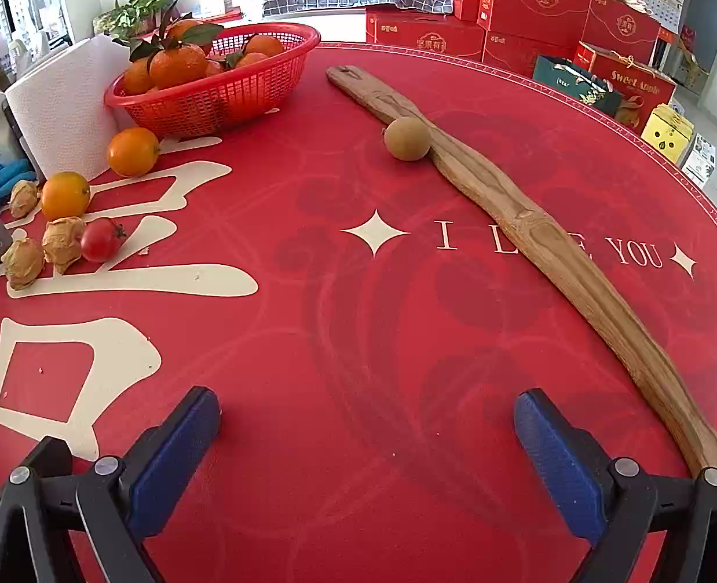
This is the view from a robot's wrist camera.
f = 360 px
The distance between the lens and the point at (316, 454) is 10.4 cm.
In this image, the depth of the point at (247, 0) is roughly 108.1 cm.
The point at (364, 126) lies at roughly 21.5 cm from the camera.
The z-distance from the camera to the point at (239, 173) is 18.8 cm.
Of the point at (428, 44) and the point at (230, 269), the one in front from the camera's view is the point at (230, 269).
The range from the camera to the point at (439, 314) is 13.3 cm.
